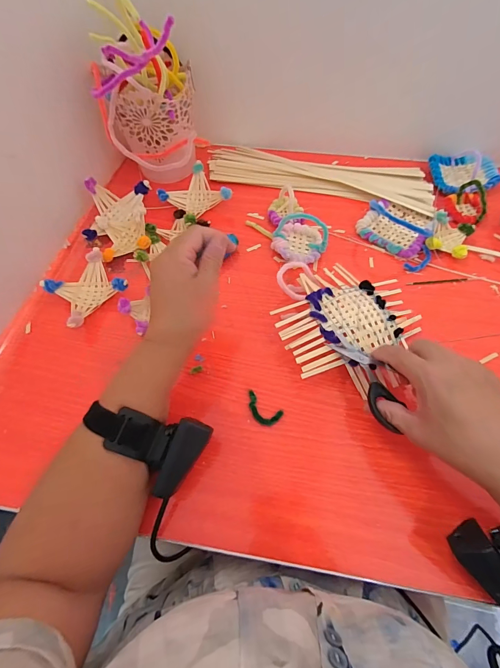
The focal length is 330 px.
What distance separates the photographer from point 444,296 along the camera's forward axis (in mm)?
422

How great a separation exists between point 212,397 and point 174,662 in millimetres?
219

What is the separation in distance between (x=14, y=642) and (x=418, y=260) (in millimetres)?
522

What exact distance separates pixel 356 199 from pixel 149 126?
12.37 inches

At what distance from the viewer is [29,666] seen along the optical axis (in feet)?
0.578

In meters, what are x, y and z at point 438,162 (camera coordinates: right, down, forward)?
(0.302, -0.275, 0.521)

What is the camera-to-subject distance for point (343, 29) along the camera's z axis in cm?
49.5

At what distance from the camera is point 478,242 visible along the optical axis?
49.2 cm

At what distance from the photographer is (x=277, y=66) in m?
0.549

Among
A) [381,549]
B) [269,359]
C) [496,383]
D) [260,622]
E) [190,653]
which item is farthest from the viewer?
[269,359]

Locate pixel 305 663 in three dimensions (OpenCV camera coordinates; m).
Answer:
(0.031, 0.184, 0.184)

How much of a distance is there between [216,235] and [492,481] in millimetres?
295

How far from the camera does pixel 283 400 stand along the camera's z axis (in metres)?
0.364

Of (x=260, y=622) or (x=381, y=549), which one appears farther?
(x=381, y=549)

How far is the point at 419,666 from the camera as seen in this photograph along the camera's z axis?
192 millimetres

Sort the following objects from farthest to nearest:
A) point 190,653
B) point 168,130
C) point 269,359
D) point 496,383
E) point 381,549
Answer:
point 168,130 > point 269,359 > point 381,549 > point 496,383 > point 190,653

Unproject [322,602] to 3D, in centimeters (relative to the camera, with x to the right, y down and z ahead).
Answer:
(5.1, 18.7, 22.9)

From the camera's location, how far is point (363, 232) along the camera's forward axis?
47.0cm

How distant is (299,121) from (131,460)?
60.4 centimetres

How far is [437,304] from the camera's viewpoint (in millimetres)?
417

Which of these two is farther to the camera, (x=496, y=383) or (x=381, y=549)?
(x=381, y=549)

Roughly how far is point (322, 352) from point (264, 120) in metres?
0.480

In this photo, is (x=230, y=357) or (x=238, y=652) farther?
(x=230, y=357)
